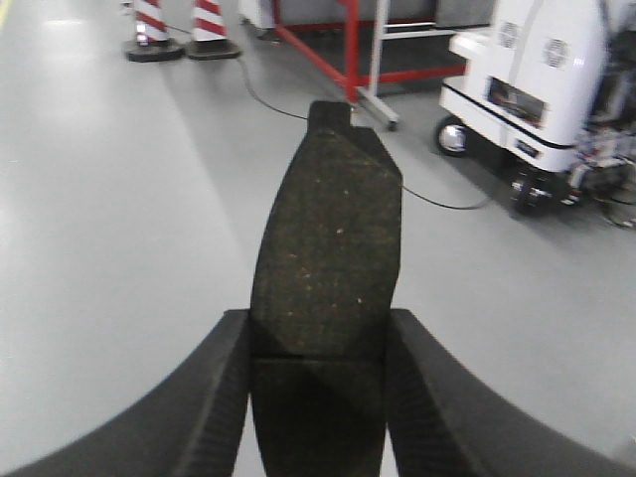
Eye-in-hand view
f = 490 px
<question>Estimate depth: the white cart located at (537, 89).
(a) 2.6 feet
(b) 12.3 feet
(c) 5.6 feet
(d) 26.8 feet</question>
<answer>c</answer>
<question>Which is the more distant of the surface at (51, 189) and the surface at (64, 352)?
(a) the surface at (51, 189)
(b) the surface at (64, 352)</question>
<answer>a</answer>
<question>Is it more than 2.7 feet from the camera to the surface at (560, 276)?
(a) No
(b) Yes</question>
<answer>b</answer>
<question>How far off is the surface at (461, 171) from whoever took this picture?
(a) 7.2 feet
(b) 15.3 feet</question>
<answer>a</answer>
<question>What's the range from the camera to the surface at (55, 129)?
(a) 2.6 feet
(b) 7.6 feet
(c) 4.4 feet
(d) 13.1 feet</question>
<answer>b</answer>
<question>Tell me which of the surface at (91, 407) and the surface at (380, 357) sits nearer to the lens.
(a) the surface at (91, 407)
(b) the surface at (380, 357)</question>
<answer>b</answer>
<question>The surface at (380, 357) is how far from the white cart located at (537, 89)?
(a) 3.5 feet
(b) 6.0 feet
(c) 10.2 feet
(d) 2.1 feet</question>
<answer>b</answer>
